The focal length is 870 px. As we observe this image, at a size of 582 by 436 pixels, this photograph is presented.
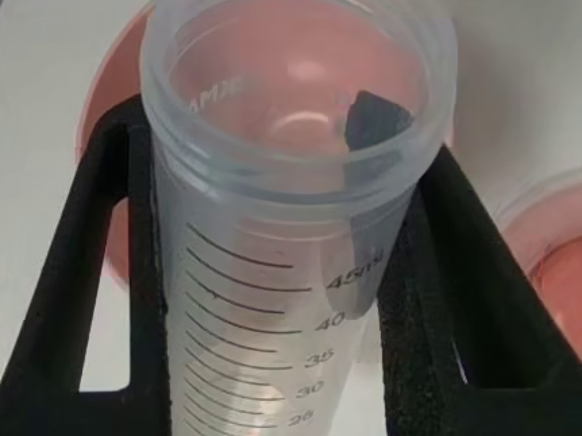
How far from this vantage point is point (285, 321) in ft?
0.374

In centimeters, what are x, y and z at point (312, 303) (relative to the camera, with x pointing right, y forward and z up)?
(0.2, 11.2, -1.0)

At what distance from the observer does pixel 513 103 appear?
0.377 meters

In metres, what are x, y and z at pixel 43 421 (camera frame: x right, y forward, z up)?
(-0.022, 0.076, -0.018)

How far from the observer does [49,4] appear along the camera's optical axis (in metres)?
0.461

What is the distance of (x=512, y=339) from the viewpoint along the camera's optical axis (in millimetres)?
89

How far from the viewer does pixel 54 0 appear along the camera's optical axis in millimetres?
461

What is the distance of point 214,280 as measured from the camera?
0.110 m

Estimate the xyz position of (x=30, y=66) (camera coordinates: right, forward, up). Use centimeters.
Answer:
(-14.3, 46.0, 8.3)

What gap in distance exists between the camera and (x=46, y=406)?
77mm

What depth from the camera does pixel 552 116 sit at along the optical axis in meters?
0.371

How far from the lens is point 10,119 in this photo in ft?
1.511
